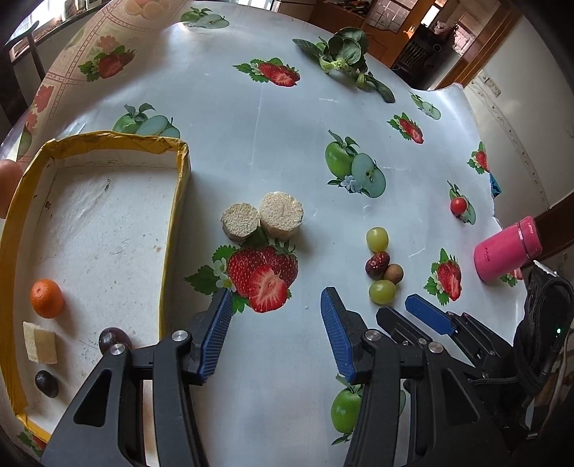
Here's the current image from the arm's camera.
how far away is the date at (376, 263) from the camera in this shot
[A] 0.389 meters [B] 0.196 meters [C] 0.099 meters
B
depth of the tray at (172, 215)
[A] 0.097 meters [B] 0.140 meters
B
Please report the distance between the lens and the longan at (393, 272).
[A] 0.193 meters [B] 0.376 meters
A
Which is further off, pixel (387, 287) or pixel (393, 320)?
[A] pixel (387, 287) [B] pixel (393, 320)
A
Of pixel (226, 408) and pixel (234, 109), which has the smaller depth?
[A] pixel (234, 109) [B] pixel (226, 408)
B
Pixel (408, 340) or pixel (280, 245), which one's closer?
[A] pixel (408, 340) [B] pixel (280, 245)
A
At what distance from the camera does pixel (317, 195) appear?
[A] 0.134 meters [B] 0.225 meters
B
